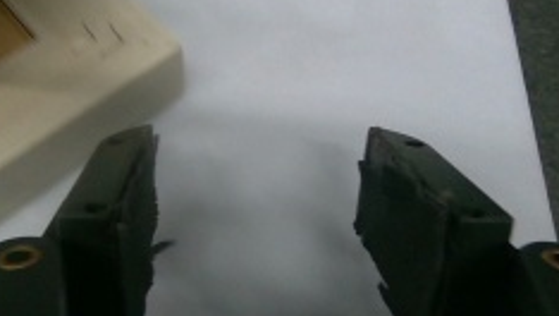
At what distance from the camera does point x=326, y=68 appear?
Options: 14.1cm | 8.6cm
14.1cm
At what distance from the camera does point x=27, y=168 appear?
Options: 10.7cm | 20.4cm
10.7cm
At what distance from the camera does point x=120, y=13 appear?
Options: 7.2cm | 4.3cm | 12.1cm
12.1cm
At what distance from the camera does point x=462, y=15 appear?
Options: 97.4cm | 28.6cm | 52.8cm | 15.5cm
15.5cm
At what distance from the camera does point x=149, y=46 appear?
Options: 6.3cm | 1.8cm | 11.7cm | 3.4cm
11.7cm
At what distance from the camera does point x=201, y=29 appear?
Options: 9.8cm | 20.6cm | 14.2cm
14.2cm
